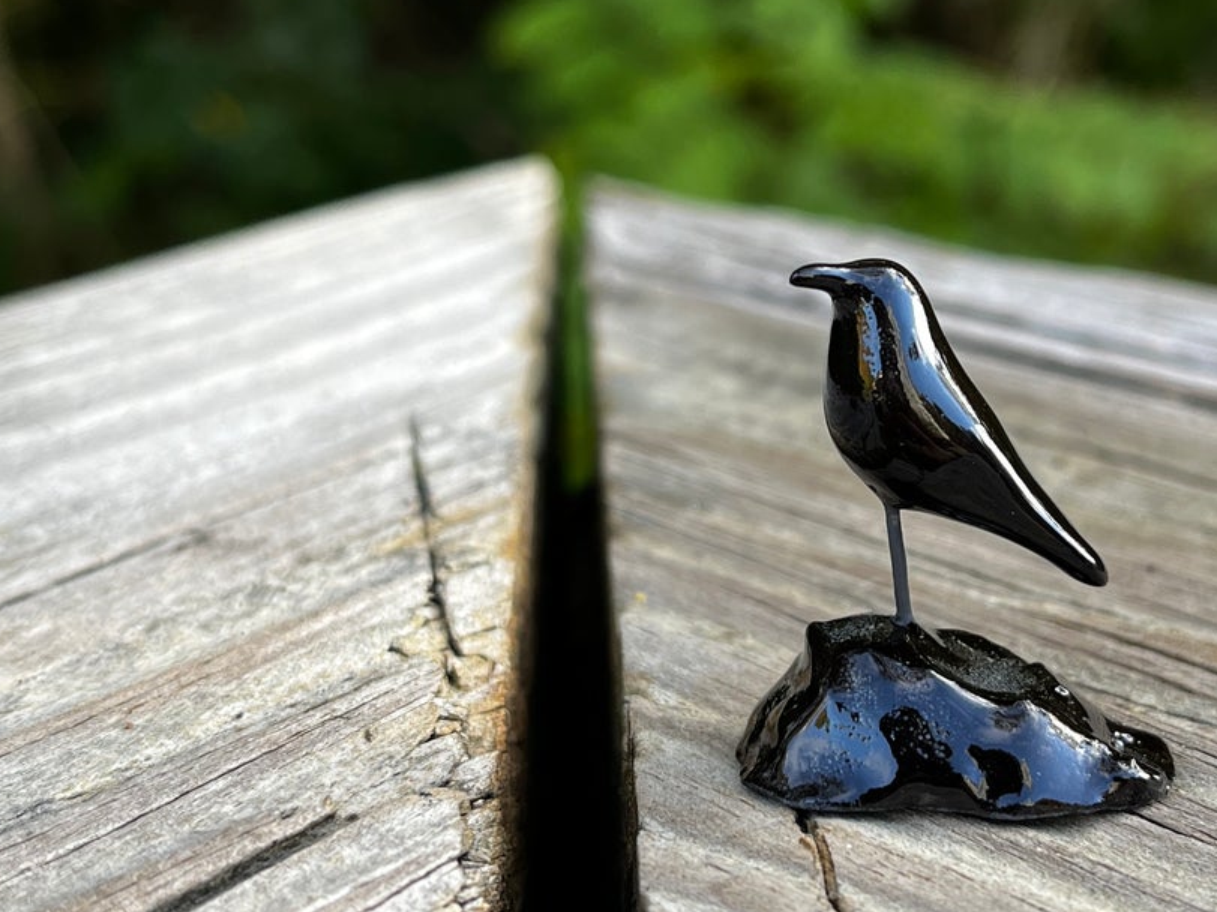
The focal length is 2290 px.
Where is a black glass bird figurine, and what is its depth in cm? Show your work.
Position in the image: (914, 669)
Endpoints: (880, 258), (971, 813)
Span in pixels = sqrt((971 - 880)^2 + (813 - 258)^2) = 562 px
Actual span ≈ 5.8 cm
Depth = focal length * actual span / span in pixels = 2290 * 5.8 / 562 = 23.6 cm
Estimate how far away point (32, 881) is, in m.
0.218
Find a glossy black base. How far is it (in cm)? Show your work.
Position in the image: (937, 732)
Endpoints: (758, 710), (1168, 762)
Span in pixels = sqrt((1168 - 758)^2 + (762 - 710)^2) = 413 px
Actual span ≈ 4.2 cm
Depth = focal length * actual span / span in pixels = 2290 * 4.2 / 413 = 23.3 cm
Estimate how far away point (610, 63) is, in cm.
118.0
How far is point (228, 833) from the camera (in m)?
0.223
